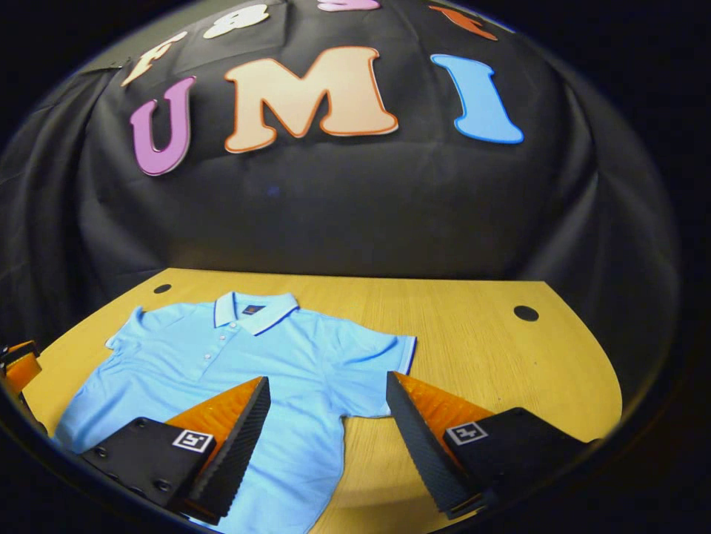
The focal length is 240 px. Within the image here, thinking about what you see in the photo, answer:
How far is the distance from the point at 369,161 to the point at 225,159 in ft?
1.028

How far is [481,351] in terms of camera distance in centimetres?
29.7

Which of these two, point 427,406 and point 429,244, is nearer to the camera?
point 427,406

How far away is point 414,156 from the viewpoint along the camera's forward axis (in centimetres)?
41.1

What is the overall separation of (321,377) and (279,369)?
5.6 centimetres

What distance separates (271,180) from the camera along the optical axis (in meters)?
0.446

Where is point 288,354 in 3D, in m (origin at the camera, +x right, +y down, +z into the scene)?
(-0.092, 0.142, 0.304)

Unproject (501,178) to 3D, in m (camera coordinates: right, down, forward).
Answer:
(0.326, -0.218, 0.408)

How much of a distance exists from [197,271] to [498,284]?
2.631 feet

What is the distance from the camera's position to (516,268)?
511mm

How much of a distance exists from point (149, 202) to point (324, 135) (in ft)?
1.703

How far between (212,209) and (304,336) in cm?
40.4

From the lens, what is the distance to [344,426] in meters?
0.198

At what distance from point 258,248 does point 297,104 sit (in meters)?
0.389

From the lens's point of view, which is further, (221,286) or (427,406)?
(221,286)

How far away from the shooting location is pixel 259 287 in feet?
1.640

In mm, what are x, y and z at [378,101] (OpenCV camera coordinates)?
(61, -376, 361)

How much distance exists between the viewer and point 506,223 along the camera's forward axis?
1.495 feet

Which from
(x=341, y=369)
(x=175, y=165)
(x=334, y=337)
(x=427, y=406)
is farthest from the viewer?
(x=175, y=165)

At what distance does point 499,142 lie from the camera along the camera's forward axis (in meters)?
0.369

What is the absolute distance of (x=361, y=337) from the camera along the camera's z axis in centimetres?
34.3

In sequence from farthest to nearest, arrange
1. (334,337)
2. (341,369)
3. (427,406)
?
(334,337), (341,369), (427,406)

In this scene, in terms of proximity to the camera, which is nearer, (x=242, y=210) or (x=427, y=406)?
(x=427, y=406)
